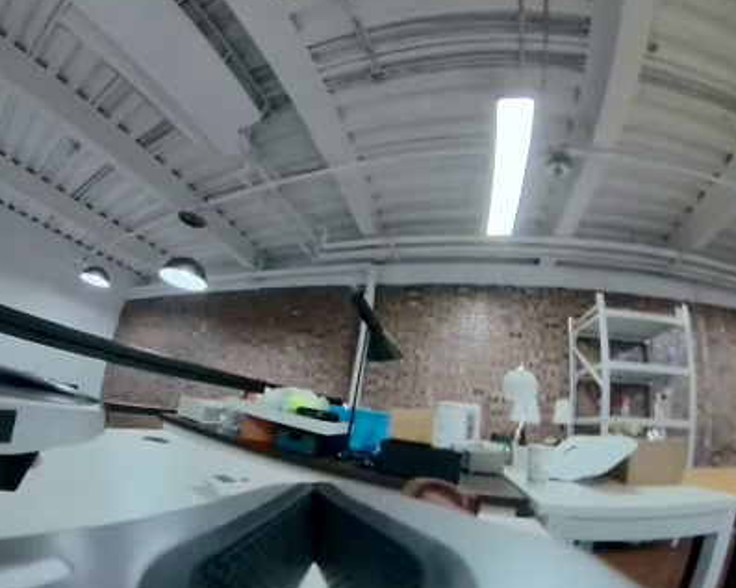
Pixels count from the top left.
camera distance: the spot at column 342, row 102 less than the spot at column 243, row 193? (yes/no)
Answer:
yes
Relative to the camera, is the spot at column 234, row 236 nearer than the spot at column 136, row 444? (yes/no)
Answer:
no
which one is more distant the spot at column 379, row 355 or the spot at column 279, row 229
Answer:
spot at column 279, row 229
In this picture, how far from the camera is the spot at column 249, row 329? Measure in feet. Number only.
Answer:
11.9
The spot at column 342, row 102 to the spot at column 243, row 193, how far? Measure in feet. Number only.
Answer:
3.8
